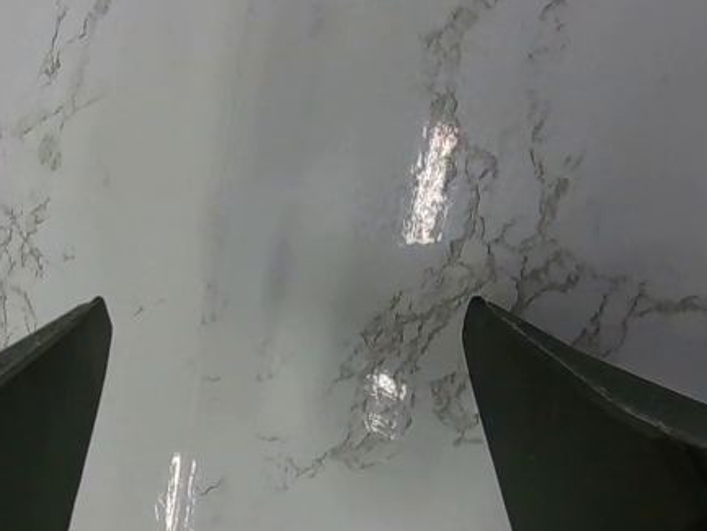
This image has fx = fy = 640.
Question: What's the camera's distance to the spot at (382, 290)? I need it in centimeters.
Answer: It's 16.7 centimeters away.

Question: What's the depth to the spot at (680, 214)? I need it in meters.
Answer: Depth: 0.135 meters.

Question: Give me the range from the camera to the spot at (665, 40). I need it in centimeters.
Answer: About 13.2 centimeters.

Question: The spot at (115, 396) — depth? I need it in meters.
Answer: The depth is 0.218 meters.

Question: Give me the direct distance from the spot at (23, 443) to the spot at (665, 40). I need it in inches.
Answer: Roughly 5.6 inches.

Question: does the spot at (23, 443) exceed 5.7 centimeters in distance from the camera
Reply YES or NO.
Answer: YES

